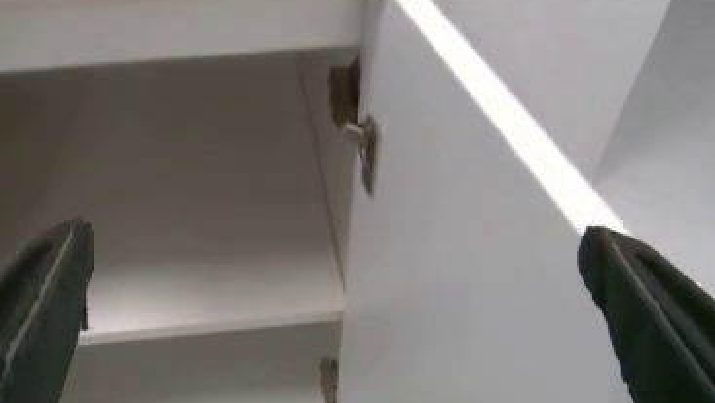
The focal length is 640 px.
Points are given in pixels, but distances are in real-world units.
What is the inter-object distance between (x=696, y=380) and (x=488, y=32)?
110.1cm

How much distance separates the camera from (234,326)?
61.7 cm

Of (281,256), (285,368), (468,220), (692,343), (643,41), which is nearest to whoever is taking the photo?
(692,343)

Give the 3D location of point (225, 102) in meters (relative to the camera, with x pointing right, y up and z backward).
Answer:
(-0.179, 0.132, -0.846)

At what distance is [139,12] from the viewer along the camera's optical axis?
1.189 feet

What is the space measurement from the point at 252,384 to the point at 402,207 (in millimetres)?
535

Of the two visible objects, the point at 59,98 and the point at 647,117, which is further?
the point at 647,117

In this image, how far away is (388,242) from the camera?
47.6 cm

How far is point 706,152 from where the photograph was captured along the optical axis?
151.1 cm

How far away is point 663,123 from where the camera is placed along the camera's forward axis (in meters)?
1.568

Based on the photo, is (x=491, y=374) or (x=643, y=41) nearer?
(x=491, y=374)

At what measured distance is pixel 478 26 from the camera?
3.664 ft

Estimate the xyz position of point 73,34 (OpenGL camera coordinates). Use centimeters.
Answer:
(-16.6, 9.8, -36.2)

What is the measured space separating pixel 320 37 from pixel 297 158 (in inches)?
15.39

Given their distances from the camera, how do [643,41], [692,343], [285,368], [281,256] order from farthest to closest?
[643,41] > [285,368] > [281,256] > [692,343]

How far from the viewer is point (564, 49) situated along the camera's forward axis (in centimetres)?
119.8

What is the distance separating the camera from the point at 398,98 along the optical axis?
0.395 m

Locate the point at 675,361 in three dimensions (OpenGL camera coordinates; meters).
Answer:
(0.046, -0.024, -0.096)

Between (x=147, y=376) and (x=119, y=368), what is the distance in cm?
4.2

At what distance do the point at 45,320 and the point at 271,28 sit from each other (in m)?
0.318

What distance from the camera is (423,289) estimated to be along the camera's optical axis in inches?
16.76

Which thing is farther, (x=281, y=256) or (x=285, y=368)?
(x=285, y=368)

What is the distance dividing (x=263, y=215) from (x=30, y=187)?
27.6 cm
